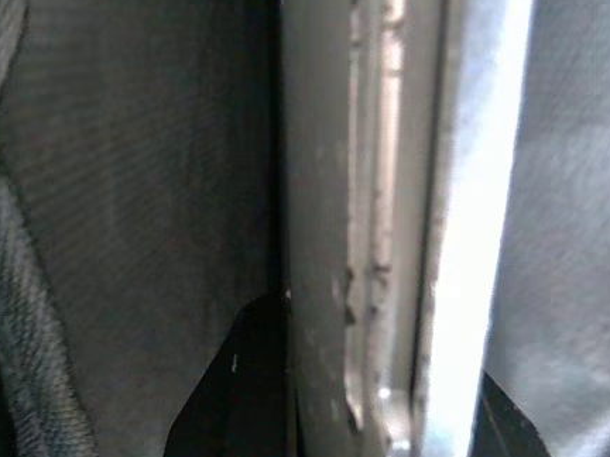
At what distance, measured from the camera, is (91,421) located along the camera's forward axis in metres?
0.075

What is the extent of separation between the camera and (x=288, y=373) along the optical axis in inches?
2.73

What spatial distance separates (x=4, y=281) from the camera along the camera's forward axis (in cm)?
6.4

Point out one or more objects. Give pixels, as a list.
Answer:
- silver laptop [393, 196]

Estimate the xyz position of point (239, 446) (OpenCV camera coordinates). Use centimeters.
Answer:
(-0.7, 2.5, 6.1)

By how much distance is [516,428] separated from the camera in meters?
0.068

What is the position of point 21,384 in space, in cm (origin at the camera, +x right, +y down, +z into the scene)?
(-3.6, 2.0, 6.8)

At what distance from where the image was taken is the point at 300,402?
66mm

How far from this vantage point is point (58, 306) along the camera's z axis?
68 millimetres

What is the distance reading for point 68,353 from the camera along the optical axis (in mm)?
70

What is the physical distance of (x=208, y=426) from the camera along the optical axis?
0.064 m
